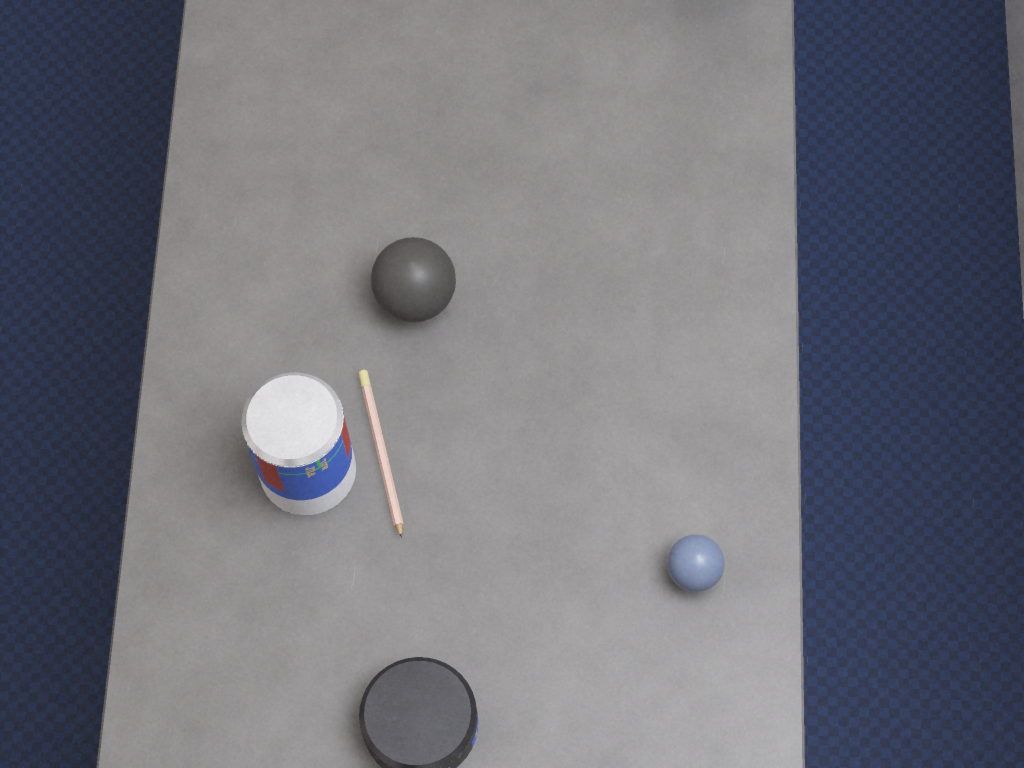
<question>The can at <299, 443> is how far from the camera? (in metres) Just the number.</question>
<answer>1.6</answer>
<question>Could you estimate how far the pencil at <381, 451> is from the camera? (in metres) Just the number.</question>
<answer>1.7</answer>
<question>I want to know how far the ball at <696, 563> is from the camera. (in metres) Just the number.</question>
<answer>1.6</answer>
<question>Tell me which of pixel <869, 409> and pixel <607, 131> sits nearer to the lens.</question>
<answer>pixel <607, 131></answer>
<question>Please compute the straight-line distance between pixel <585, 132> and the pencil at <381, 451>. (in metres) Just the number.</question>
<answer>0.3</answer>
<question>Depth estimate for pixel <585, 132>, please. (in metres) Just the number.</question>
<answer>1.8</answer>
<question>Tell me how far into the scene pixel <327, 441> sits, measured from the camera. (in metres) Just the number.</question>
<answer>1.6</answer>
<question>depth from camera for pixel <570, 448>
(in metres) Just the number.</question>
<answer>1.7</answer>
